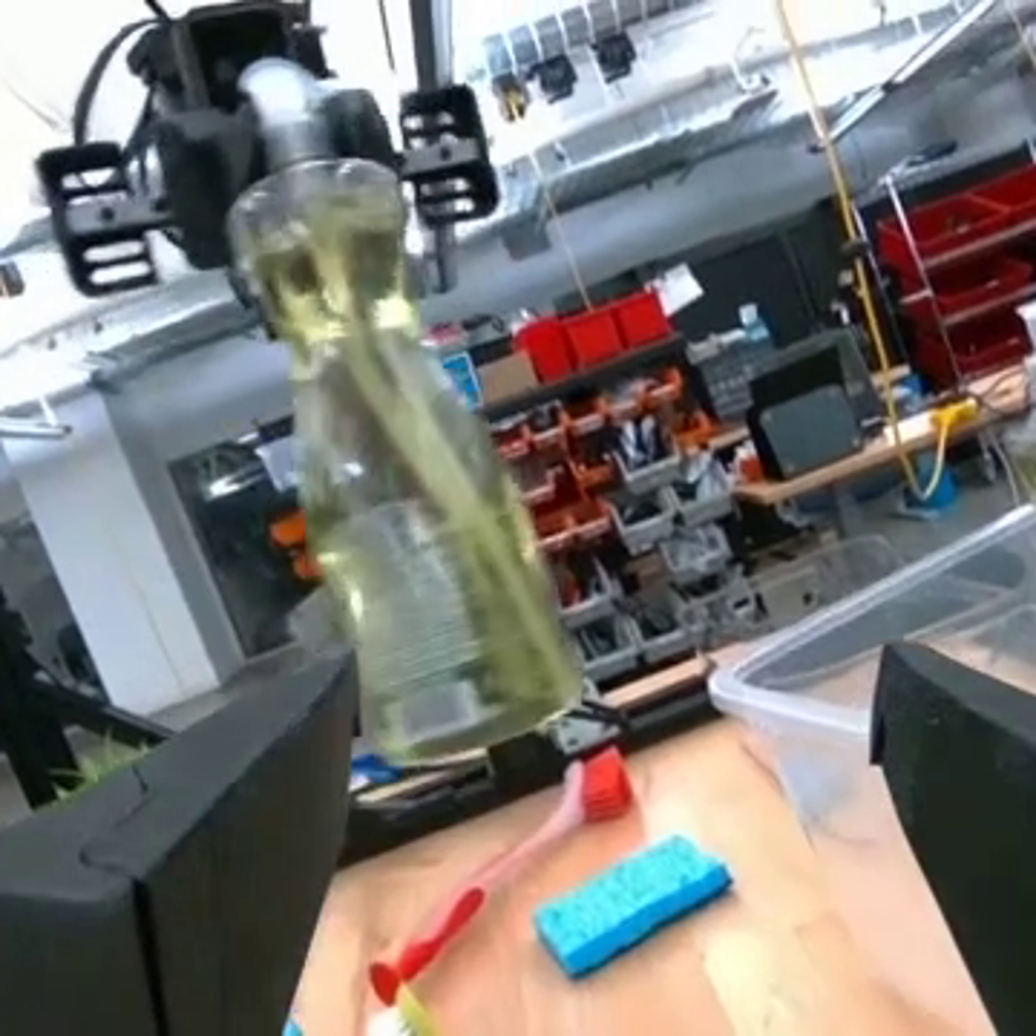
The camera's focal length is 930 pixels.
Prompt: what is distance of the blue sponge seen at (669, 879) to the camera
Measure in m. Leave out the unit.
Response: 0.518

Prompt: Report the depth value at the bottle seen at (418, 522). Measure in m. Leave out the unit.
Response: 0.290

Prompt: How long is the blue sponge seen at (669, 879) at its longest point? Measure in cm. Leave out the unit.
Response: 10.4

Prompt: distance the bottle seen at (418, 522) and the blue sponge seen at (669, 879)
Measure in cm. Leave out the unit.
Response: 32.5

